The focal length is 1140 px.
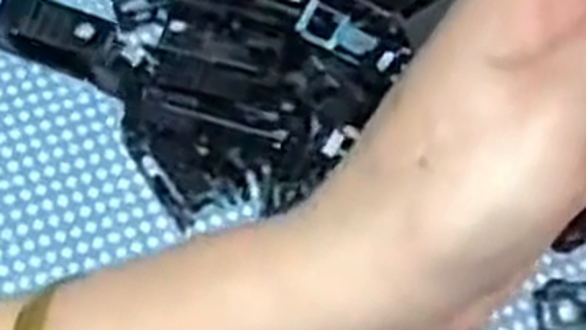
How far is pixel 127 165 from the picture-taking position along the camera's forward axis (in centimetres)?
34.8

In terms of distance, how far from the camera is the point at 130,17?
0.38 m

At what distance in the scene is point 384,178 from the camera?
23.4 centimetres

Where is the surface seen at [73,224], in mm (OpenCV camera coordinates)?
(-65, 17, 340)

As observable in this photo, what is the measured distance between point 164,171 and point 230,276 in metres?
0.10

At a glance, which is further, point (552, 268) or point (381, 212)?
point (552, 268)

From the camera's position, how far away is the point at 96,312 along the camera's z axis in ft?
0.81

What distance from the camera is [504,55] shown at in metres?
0.24

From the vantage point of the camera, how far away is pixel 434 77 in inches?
9.36

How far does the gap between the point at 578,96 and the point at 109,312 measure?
0.359 ft

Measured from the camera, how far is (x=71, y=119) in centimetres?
35.7

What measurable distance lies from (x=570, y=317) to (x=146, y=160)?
0.13 m

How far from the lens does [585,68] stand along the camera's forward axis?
23.8 centimetres

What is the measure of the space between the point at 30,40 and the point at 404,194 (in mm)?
169

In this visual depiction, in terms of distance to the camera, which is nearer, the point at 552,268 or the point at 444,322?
the point at 444,322

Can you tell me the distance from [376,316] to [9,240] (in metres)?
0.14

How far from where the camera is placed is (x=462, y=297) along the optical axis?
238 millimetres

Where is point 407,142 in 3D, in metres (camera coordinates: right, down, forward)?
(0.023, -0.005, 0.232)

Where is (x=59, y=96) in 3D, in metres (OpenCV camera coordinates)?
(-0.073, -0.022, 0.361)

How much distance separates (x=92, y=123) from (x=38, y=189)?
1.05 inches
